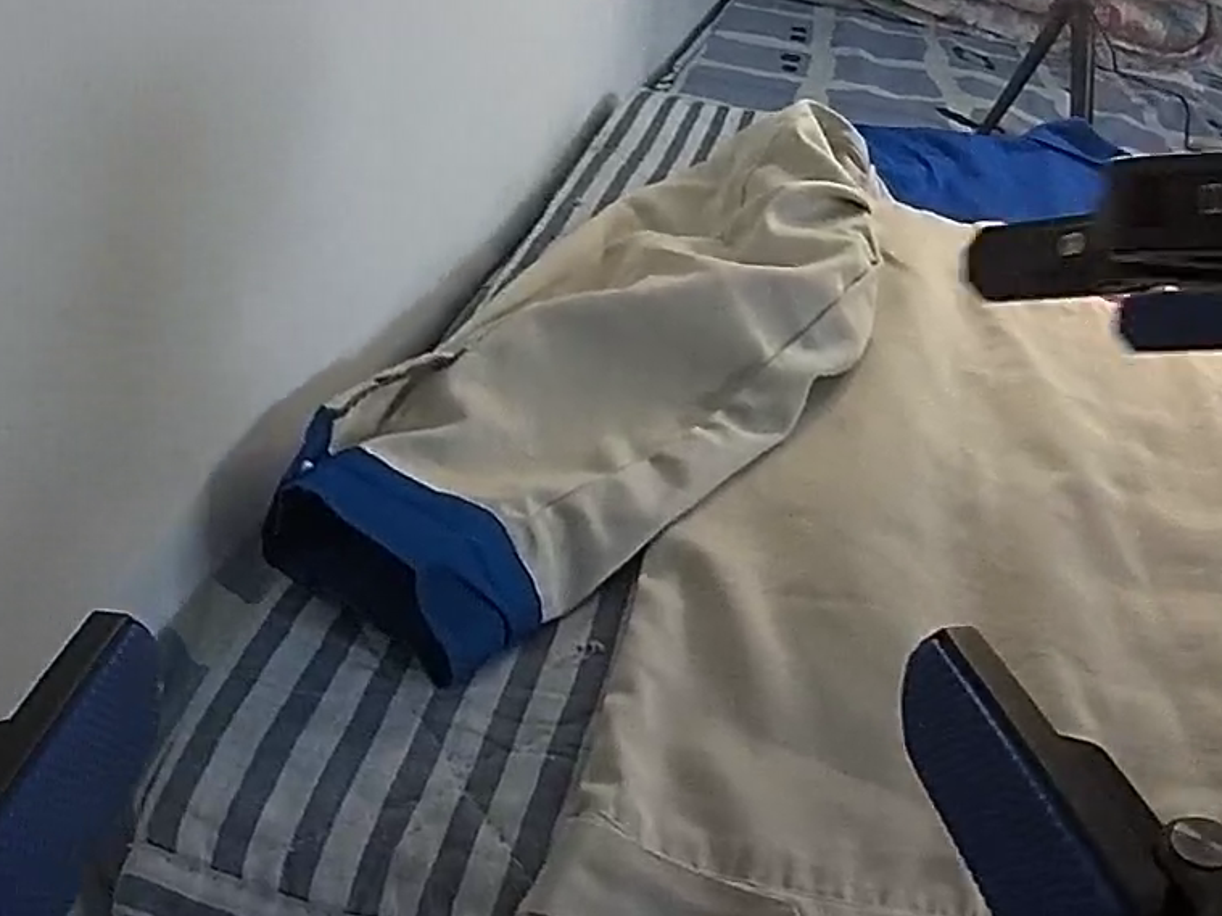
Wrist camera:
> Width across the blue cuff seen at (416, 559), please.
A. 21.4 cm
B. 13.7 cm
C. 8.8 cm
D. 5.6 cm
D
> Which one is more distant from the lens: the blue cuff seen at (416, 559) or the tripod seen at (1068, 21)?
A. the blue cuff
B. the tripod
B
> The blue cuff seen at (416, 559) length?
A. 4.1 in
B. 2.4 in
A
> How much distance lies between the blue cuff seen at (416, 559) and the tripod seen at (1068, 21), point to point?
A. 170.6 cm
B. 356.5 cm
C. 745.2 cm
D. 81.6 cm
D
